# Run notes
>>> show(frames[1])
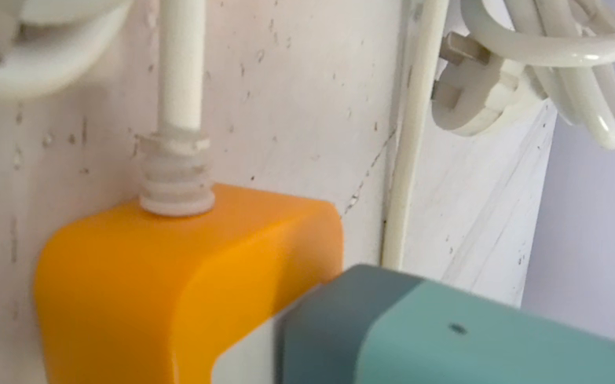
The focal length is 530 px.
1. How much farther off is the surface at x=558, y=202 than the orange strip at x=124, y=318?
approx. 45.0 centimetres
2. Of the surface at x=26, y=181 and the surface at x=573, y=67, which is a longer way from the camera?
the surface at x=573, y=67
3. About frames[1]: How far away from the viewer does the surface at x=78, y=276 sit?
approx. 7.2 centimetres
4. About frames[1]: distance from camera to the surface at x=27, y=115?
approx. 7.6 centimetres
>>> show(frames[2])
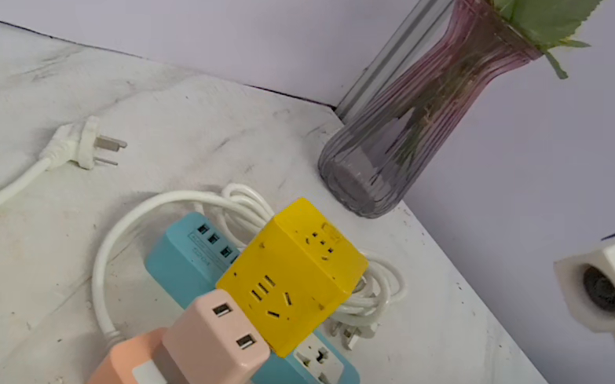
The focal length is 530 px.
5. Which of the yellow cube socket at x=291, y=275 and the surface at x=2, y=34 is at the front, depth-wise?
the yellow cube socket at x=291, y=275
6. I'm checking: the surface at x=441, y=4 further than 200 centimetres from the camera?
no
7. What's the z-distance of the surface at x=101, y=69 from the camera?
approx. 48.6 centimetres
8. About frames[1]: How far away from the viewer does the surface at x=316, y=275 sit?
approx. 9.4 centimetres
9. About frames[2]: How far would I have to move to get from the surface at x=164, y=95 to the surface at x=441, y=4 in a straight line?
approx. 42.4 centimetres
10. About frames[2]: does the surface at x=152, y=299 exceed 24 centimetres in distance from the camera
yes
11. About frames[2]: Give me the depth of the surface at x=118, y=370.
approx. 23.9 centimetres
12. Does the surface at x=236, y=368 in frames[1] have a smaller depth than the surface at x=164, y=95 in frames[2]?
yes
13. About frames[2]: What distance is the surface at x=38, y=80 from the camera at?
approx. 40.7 centimetres
